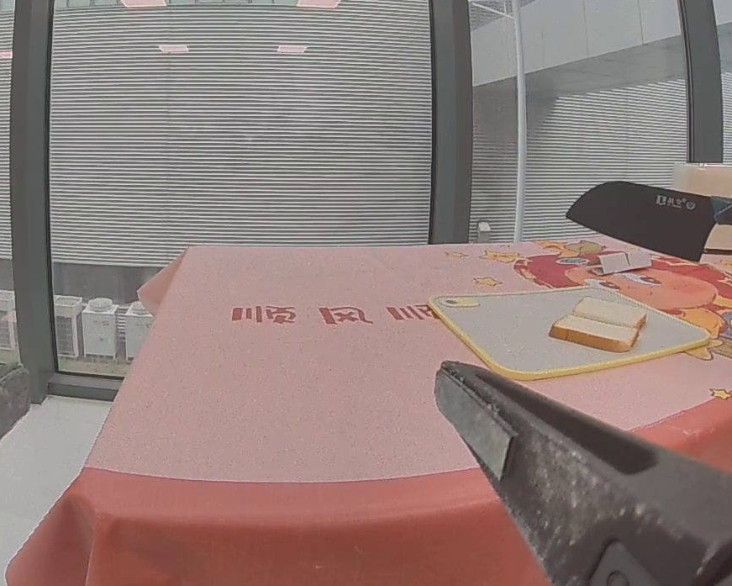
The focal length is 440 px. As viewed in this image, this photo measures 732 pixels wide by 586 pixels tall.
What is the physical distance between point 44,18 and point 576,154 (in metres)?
2.08

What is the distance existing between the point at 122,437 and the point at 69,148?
139.4 centimetres

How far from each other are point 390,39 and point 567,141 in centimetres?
83.0

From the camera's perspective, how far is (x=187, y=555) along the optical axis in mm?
199

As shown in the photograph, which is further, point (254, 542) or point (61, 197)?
point (61, 197)

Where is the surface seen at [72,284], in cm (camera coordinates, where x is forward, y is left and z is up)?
(134.5, 101.3, -2.2)

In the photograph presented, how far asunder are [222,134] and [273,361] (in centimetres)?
120.0

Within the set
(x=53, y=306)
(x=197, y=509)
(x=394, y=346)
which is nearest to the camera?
(x=197, y=509)

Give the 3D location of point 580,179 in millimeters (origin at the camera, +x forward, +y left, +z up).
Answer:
(1782, -897, 408)

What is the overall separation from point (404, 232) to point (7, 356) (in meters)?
1.54

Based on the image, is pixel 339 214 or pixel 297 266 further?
pixel 339 214

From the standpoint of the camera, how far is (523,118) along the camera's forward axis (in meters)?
1.62

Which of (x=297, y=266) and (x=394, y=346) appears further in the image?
(x=297, y=266)

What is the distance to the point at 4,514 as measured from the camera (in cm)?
87.1

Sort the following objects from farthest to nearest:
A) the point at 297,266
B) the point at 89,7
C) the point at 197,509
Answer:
the point at 89,7 → the point at 297,266 → the point at 197,509

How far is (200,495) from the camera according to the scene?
0.679ft

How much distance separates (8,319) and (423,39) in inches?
72.37

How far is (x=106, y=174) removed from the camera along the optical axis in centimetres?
126.4

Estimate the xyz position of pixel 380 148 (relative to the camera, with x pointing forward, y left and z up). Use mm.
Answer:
(1521, -65, 496)

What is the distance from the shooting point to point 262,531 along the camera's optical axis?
21.1cm

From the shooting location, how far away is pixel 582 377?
1.231 ft

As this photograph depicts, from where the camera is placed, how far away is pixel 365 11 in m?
1.35

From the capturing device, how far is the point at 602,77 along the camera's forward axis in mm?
1697
